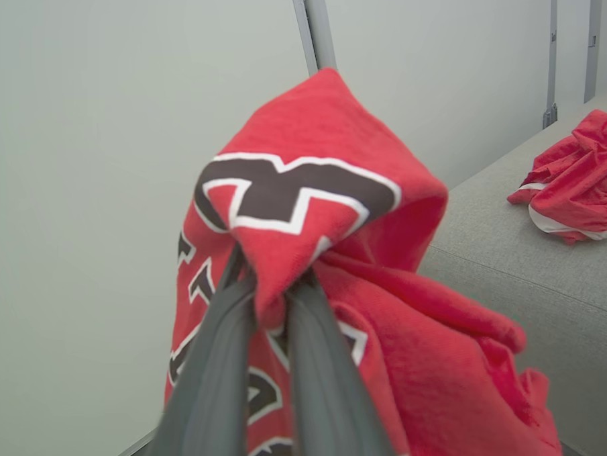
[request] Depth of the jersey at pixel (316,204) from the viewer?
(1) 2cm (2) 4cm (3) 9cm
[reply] 3
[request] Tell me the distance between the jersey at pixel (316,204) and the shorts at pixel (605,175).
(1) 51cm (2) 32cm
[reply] 1
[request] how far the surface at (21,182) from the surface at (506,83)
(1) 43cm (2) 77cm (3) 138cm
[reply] 3
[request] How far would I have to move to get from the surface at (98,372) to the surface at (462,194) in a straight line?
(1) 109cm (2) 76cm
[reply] 2
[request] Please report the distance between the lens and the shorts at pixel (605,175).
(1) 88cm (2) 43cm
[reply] 2
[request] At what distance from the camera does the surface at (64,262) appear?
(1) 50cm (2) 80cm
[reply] 1
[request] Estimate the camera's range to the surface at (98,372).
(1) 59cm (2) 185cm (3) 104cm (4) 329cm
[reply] 1
